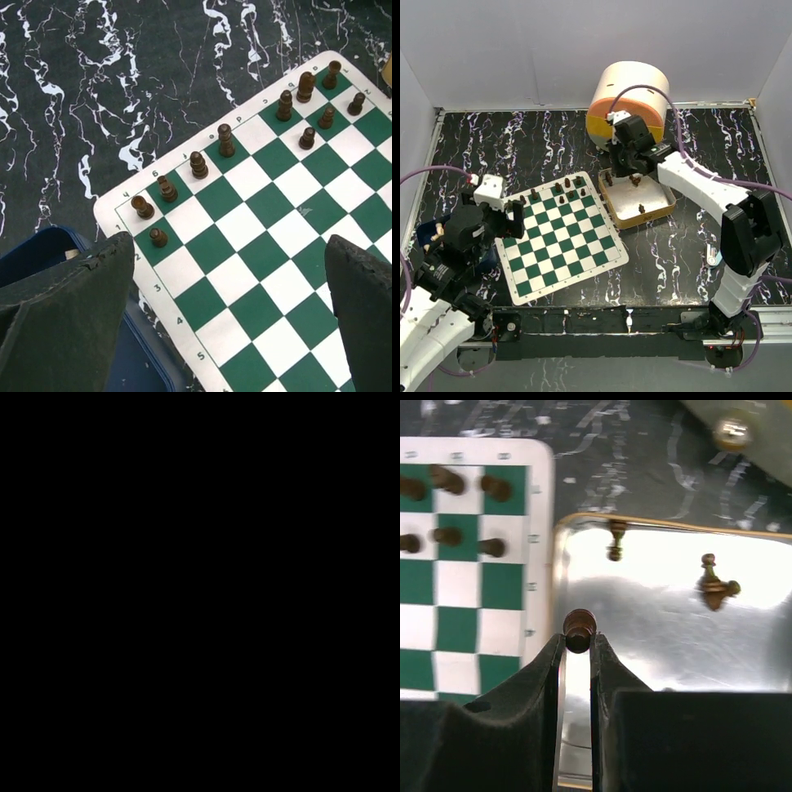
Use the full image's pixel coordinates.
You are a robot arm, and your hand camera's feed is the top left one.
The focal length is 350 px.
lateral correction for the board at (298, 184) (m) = 0.07 right
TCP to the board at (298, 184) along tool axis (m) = 0.16
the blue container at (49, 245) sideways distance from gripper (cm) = 17 left
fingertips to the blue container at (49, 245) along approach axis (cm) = 9
